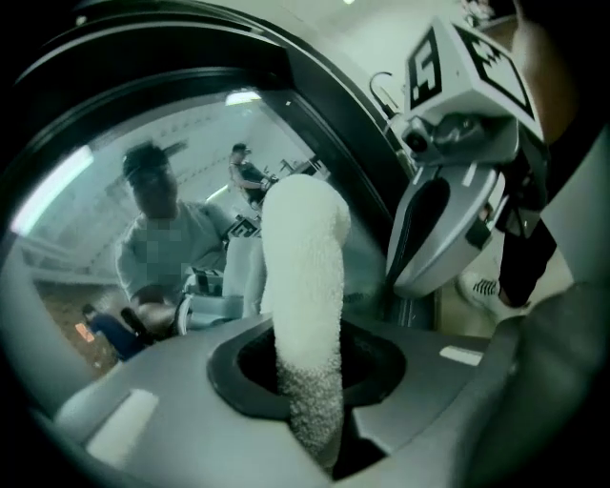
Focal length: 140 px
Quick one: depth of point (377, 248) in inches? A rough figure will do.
Approximately 21 inches
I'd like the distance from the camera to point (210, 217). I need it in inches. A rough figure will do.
Approximately 20 inches
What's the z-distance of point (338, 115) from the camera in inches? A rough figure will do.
Approximately 12 inches
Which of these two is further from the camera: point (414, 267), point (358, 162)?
Point (358, 162)
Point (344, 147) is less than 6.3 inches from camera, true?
No
